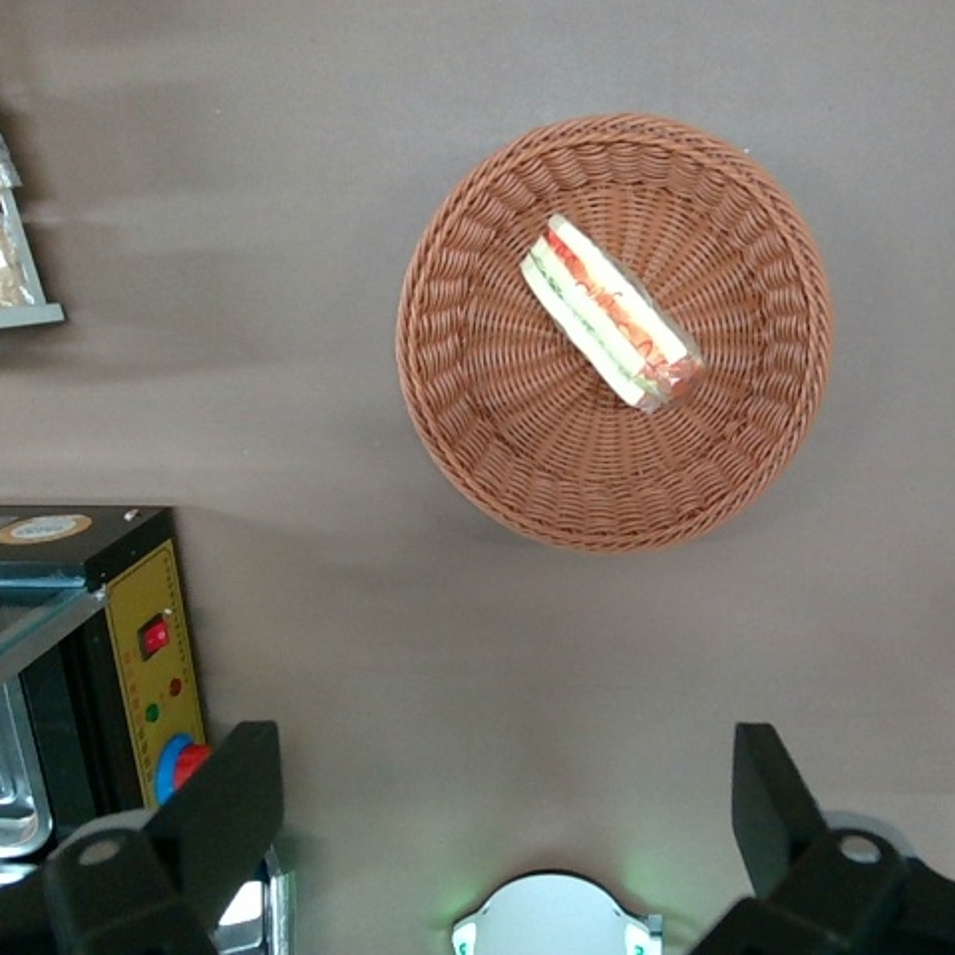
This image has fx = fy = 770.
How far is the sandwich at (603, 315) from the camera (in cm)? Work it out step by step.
Actual span ≈ 5.3 cm
Endpoints: (573, 343), (638, 285)
Span in the image = √((638 - 573)² + (343 - 285)²) = 87 px
Distance = focal length × actual span / span in the image = 770 × 5.3 / 87 = 46.9 cm
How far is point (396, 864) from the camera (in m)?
0.724
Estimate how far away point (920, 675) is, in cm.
65.6
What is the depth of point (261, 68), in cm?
52.5
